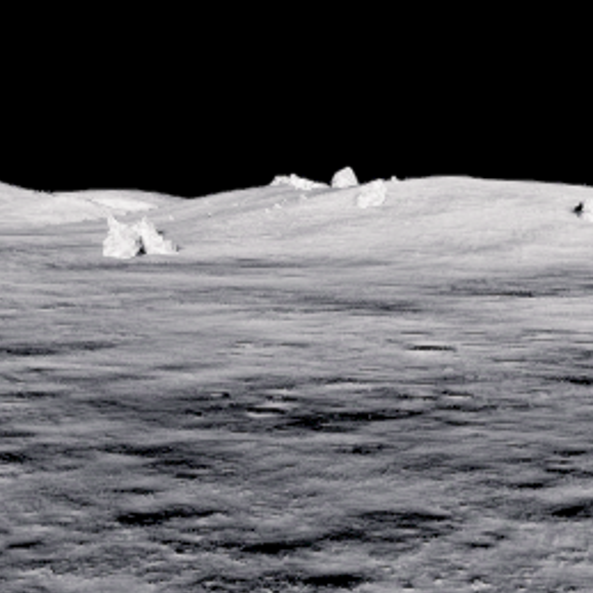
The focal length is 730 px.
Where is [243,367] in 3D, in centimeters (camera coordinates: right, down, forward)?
(-127, 175, 2150)

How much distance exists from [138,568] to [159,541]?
0.73 meters

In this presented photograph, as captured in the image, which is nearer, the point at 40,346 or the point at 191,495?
the point at 191,495

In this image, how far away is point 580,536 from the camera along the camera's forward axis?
9.82m

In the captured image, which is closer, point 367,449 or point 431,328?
point 367,449

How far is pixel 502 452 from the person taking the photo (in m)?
13.4

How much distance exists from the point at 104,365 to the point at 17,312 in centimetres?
1269

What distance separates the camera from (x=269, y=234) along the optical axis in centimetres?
7276

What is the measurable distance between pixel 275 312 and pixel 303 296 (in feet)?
19.0

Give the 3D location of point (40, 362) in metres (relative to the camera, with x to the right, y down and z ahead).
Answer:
(-6.84, 1.54, 22.53)

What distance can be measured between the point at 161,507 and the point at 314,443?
141 inches

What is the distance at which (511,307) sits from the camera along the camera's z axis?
33.4 meters

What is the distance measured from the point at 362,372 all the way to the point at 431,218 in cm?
5490

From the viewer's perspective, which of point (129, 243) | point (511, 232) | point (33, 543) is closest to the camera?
point (33, 543)

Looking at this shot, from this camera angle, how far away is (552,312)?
105 ft

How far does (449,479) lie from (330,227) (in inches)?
2439

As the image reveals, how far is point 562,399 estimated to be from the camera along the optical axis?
17135 millimetres

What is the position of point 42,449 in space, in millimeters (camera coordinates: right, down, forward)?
(-4164, 2399, 14268)

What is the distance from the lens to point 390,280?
46017 millimetres

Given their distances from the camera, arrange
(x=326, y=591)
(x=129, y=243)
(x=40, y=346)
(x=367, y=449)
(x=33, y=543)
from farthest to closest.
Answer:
(x=129, y=243) > (x=40, y=346) > (x=367, y=449) > (x=33, y=543) > (x=326, y=591)

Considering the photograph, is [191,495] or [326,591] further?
[191,495]

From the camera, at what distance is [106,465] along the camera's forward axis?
43.6ft

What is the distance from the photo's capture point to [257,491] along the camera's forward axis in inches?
468
